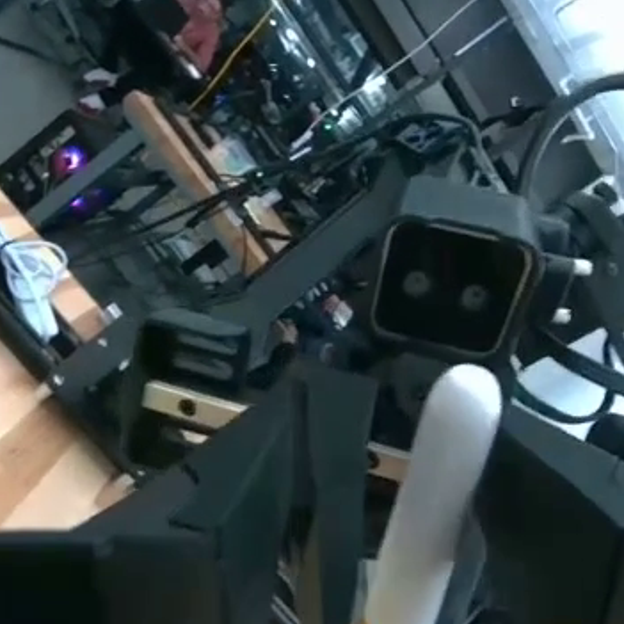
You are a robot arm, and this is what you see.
What distance is the white marker barrel near [438, 473] from the robot's fingertips?
1.0 inches
